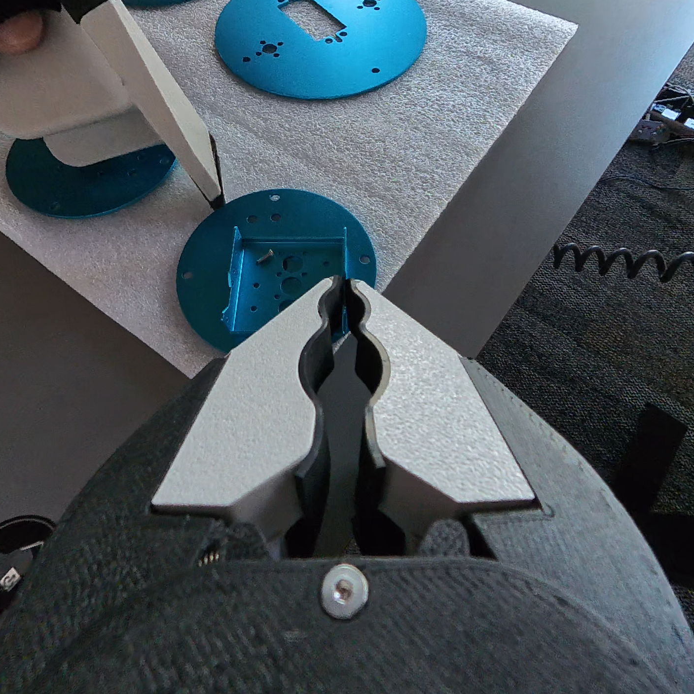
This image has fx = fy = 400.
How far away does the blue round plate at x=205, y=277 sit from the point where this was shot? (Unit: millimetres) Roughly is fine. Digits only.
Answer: 157
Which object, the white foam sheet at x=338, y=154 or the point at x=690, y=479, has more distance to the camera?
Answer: point at x=690, y=479
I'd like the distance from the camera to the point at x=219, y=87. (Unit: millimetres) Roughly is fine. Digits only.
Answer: 197
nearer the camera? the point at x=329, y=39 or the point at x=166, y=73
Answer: point at x=166, y=73
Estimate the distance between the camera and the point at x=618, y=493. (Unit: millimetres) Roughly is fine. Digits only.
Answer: 788
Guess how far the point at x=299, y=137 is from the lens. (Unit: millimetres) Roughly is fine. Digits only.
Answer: 185
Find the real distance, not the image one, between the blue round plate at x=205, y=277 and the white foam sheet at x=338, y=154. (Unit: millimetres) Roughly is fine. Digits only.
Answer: 87
